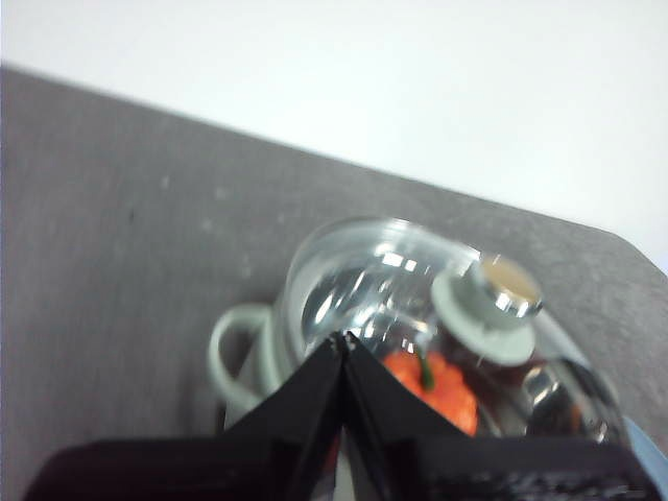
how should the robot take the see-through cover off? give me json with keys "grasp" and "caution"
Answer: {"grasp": "grip the knob on top and lift straight up", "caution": "move slowly and don't knock it, since it looks like glass"}
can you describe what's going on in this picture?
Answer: a dark gripper is reaching in from the bottom towards a pale green pot with a clear lid, and an orange pumpkin-like item shows through the lid. the pot sits on a dark grey surface with a plain white background behind it. a bit of something blue peeks out at the lower right.
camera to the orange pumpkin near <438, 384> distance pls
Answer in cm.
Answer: 32.9 centimeters
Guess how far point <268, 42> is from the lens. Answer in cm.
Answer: 69.2 centimeters
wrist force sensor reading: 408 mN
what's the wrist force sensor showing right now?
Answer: 408 mN
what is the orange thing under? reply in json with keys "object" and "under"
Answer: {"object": "orange thing", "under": "clear lid"}
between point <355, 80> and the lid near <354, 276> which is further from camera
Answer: point <355, 80>
